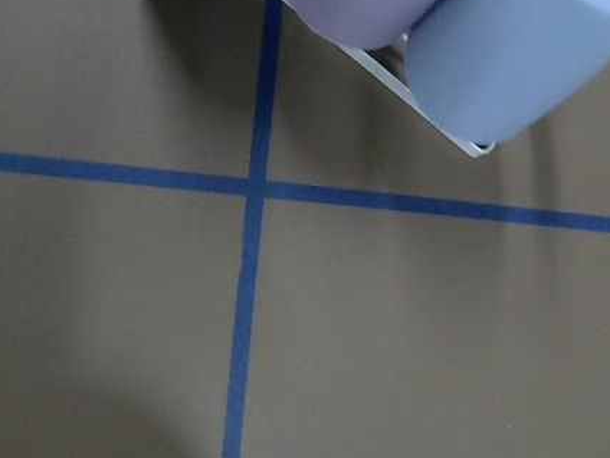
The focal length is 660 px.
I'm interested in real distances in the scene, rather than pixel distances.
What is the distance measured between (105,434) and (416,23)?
0.264 metres

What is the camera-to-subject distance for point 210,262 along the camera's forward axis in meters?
0.368

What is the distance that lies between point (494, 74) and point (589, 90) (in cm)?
16.4

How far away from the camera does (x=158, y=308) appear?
1.188ft

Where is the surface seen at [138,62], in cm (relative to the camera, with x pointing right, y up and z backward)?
(-9.0, 9.0, -36.8)

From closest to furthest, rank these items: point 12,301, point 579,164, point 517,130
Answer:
1. point 517,130
2. point 12,301
3. point 579,164

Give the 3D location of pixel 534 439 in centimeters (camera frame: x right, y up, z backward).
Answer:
(13.8, -12.7, -39.3)

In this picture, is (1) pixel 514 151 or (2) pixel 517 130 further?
(1) pixel 514 151

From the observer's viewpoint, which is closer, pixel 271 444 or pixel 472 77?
pixel 472 77

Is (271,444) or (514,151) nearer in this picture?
(271,444)

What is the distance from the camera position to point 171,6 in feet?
1.223

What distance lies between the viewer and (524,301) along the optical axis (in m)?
0.398

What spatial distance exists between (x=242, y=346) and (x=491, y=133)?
174 mm

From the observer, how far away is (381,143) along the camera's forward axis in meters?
0.388

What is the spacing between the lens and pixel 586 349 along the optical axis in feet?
1.320

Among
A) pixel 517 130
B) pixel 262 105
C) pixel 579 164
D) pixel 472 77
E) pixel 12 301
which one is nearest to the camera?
pixel 472 77

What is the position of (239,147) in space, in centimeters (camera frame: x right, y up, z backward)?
(-3.6, 4.5, -37.4)

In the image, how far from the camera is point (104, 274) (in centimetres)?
35.8

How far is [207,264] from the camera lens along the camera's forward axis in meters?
0.368

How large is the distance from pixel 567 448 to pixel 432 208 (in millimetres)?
169

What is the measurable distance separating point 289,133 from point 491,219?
0.429 feet

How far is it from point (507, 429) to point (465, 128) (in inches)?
7.35

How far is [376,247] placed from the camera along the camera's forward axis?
384 millimetres
